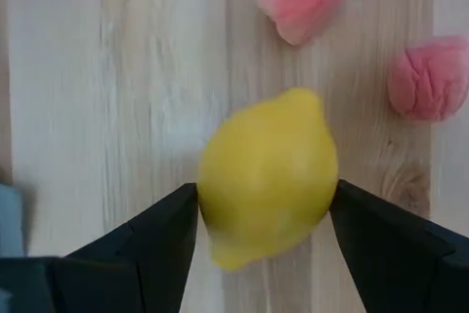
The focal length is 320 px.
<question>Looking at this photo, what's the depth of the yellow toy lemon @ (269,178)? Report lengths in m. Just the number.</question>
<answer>0.09</answer>
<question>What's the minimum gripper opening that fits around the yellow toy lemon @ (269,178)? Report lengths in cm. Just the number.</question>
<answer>5</answer>
